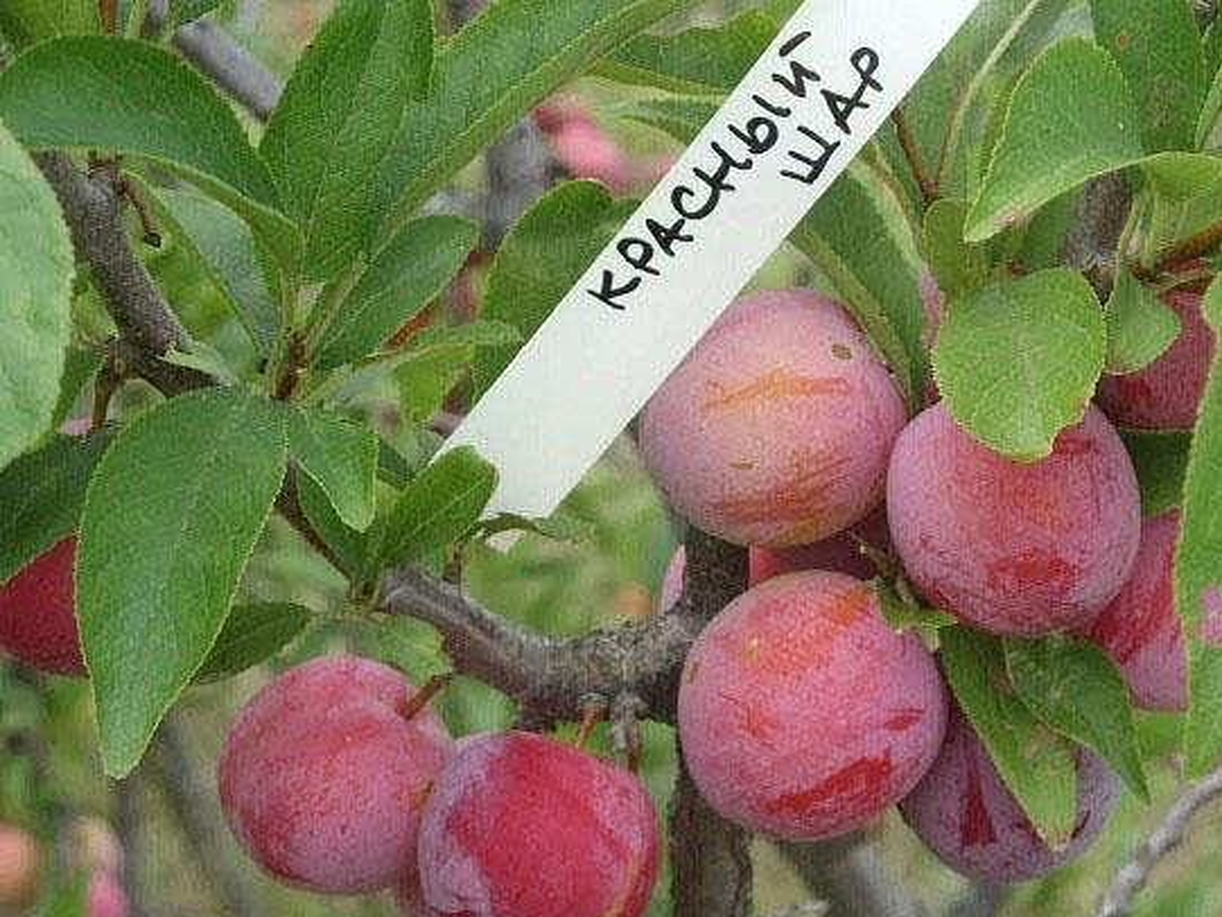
Report the longest visible dimension of the green leaf at column 170, row 552. I need it in cm. No need to be exact. -> Roughly 6 centimeters at its longest.
What is the distance between the green leaf at column 170, row 552 and the plum at column 807, row 708, measured point to point? I need it in cm. No need to be exact. -> Looks like 10 centimeters.
From this photo, how wide is the plum at column 807, row 708? I need it in cm. No need to be exact. -> Probably around 4 centimeters.
